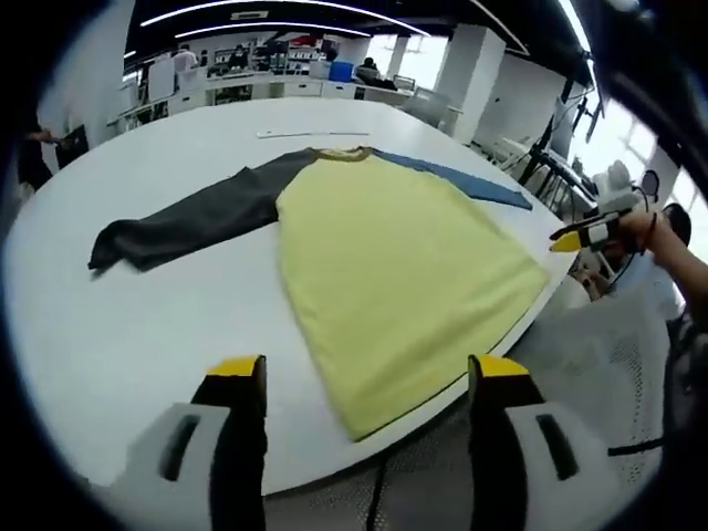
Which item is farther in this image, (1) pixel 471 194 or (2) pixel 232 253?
(1) pixel 471 194

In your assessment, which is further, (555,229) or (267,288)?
(555,229)

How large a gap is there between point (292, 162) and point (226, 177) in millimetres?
118

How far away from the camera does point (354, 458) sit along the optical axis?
4.61 inches

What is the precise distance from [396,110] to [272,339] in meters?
1.20

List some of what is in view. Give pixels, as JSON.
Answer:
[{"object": "table", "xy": [144, 332]}]

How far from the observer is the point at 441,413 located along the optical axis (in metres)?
0.15

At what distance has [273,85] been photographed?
1992mm

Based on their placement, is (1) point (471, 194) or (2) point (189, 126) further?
(2) point (189, 126)

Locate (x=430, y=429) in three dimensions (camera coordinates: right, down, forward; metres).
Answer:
(0.051, 0.132, 0.142)

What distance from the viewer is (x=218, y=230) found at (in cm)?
22.7

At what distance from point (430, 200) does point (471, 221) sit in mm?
75

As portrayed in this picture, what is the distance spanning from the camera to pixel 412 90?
3.62 meters

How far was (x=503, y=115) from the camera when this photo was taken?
11.726 feet

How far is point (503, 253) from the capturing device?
1.003ft

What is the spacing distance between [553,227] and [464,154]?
37.6cm

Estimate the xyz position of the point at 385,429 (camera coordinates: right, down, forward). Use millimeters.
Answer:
(15, 122, 136)

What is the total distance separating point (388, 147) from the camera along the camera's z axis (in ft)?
1.71
